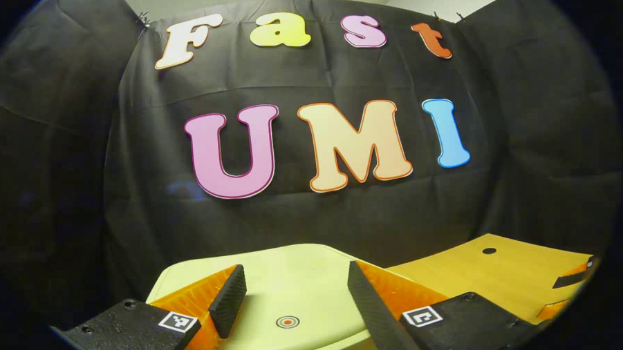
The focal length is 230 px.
- Between the surface at (126, 204) and the surface at (163, 161), how far is it? No need to be exact.
- about 24 cm
- Work out how far the surface at (126, 204) is from the camera's viewpoint. No need to be exact.
- about 55 cm
- How much distance separates the camera from the surface at (163, 161)? No need to be exact.
- about 58 cm
- What's the camera's distance to the surface at (243, 244)? No need to be exact.
- about 60 cm
